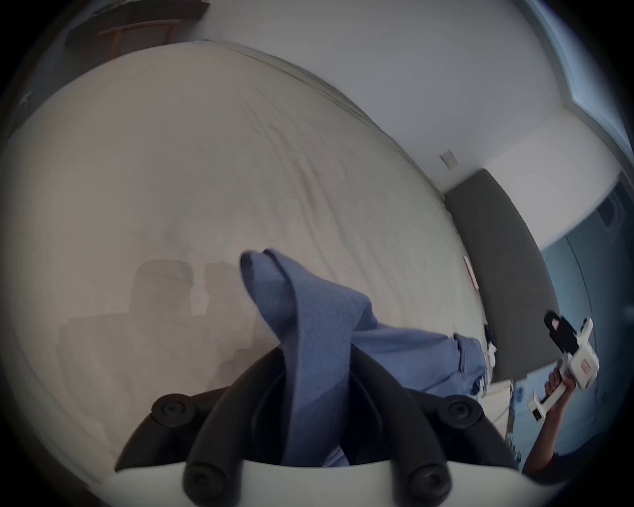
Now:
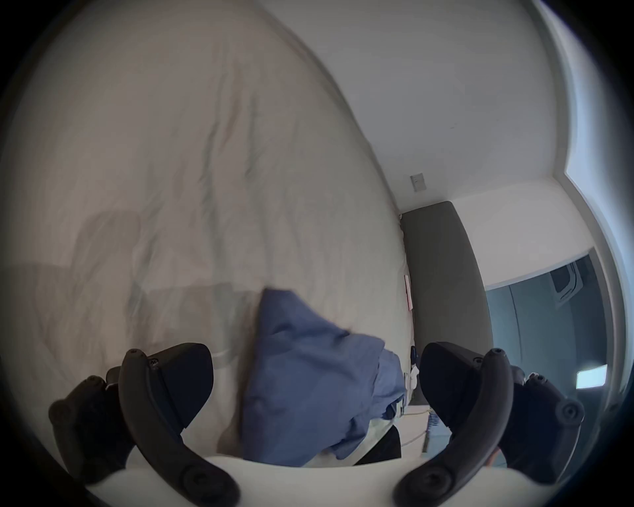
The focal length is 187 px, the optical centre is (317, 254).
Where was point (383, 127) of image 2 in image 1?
[399, 120]
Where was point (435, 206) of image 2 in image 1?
[472, 178]
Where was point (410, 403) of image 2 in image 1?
[492, 381]
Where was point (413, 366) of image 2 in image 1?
[489, 344]
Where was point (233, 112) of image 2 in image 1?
[304, 192]
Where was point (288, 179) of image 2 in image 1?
[359, 228]
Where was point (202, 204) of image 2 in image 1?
[326, 278]
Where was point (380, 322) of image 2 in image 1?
[450, 310]
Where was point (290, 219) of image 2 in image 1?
[372, 260]
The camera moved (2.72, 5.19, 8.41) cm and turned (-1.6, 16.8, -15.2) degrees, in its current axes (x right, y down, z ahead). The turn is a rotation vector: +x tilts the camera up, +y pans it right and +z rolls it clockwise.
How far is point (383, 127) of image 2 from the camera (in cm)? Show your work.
Match in image 1: (399, 120)
Lens distortion: too large to triangulate
Estimated depth: about 99.9 cm
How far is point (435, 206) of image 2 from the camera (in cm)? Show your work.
Match in image 1: (472, 178)
Lens distortion: too large to triangulate
Estimated depth: about 137.6 cm
